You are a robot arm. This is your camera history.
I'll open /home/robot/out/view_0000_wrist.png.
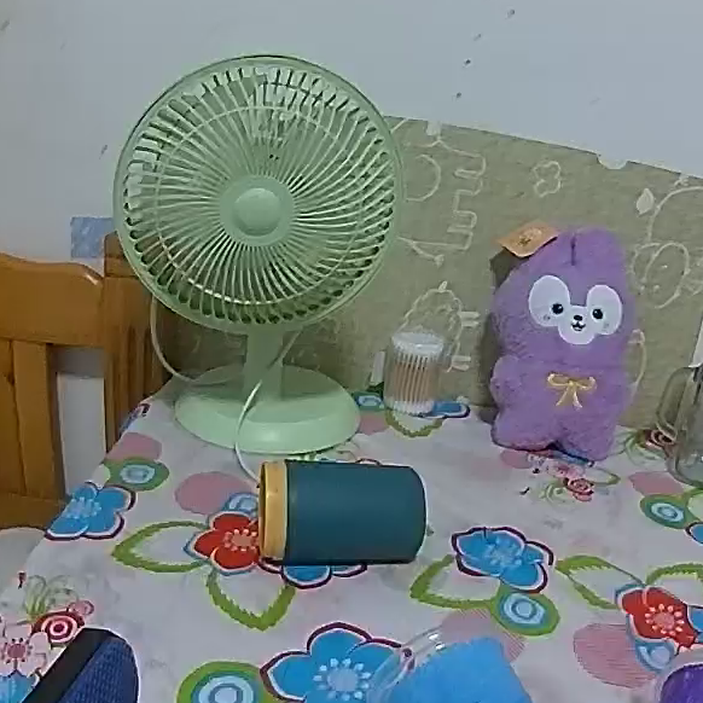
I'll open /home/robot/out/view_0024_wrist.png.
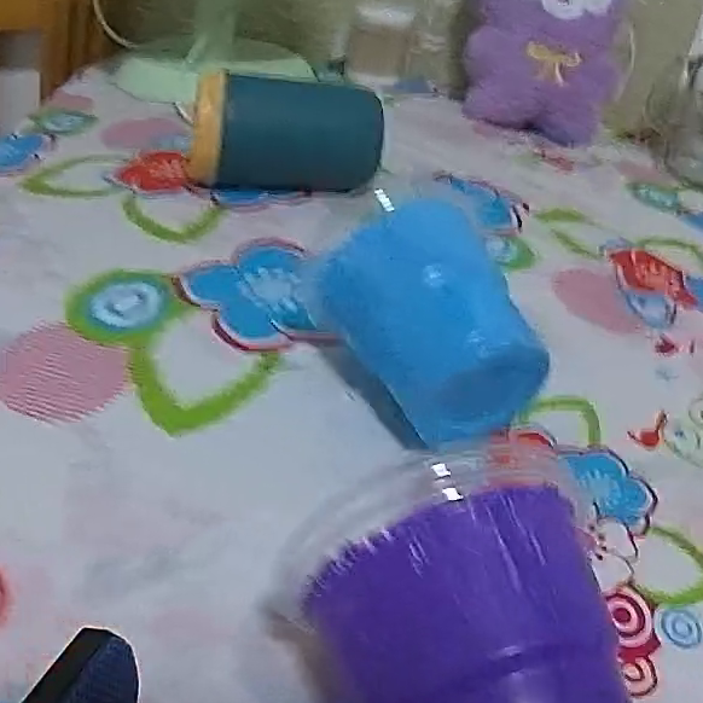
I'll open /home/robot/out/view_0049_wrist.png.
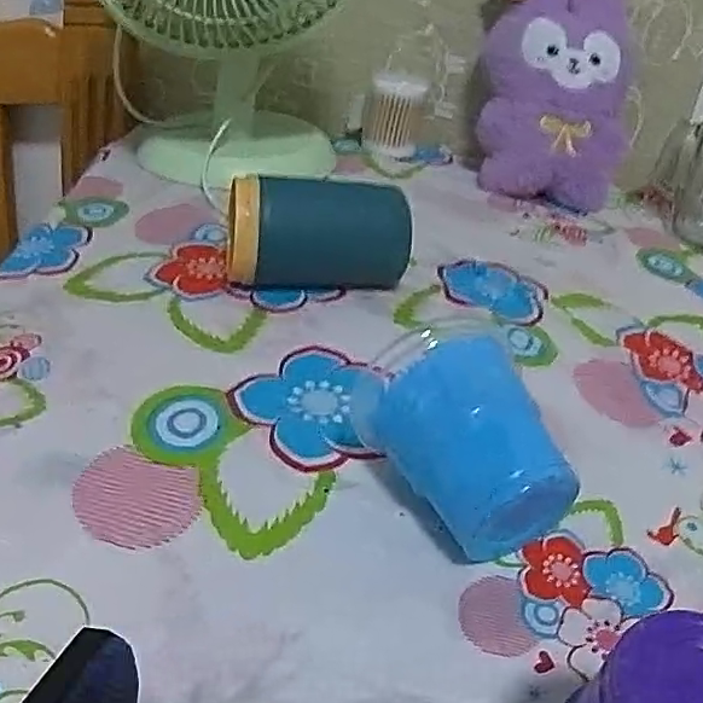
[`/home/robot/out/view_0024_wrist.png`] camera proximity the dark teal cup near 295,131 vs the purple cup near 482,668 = purple cup
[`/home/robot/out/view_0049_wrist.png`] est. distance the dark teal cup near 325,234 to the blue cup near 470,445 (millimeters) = 200
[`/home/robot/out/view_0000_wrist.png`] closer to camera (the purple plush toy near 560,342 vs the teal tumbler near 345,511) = teal tumbler
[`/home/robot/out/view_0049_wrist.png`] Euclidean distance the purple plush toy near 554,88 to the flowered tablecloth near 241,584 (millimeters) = 505
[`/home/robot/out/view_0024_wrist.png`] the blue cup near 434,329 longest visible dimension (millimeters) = 88
